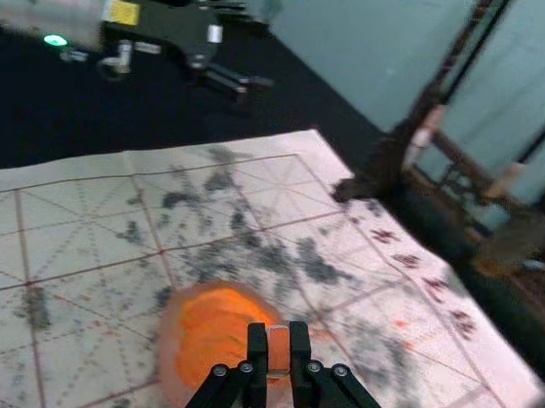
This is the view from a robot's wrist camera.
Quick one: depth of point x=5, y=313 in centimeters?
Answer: approx. 25 cm
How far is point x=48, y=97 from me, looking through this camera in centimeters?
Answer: approx. 43 cm
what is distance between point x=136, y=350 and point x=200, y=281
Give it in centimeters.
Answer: approx. 7 cm
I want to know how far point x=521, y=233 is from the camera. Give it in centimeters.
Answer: approx. 27 cm
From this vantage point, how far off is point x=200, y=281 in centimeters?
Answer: approx. 31 cm
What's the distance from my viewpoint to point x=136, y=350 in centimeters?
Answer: approx. 25 cm
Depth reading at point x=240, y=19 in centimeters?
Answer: approx. 37 cm
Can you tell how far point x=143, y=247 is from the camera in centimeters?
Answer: approx. 32 cm
